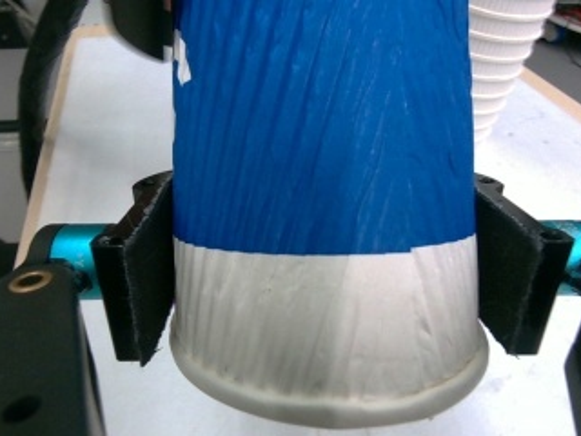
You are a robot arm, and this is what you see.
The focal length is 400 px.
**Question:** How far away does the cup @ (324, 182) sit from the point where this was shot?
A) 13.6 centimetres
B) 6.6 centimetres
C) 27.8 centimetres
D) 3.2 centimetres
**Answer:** B

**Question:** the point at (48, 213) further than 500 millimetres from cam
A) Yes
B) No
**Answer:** B

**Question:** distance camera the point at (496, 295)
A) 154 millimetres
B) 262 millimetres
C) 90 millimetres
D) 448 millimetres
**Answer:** C

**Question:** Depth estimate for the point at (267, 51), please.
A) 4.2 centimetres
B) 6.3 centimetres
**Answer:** B

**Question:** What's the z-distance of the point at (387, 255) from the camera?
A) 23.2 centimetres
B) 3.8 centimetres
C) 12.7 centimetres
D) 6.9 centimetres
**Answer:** D

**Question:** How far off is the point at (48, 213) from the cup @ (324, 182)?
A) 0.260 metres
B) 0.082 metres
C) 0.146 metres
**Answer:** A

